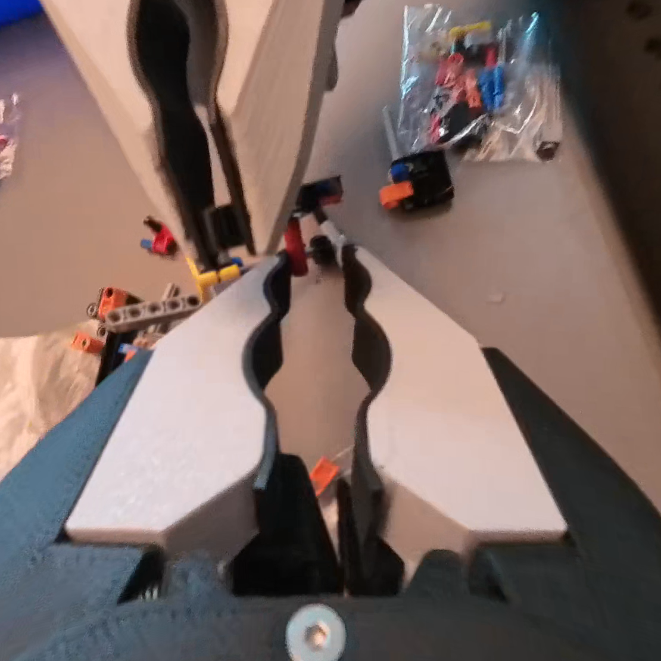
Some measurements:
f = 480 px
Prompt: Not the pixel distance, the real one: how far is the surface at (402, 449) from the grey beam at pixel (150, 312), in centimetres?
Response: about 16.4cm

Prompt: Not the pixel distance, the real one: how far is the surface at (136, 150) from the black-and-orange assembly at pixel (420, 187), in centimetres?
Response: about 14.9cm

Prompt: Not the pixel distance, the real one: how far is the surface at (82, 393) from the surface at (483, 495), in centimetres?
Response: about 21.0cm

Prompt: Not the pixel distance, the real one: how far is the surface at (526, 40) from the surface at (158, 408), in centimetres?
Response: about 24.5cm

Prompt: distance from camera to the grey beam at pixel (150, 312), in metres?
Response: about 0.210m

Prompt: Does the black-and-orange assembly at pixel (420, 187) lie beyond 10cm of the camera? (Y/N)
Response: Y

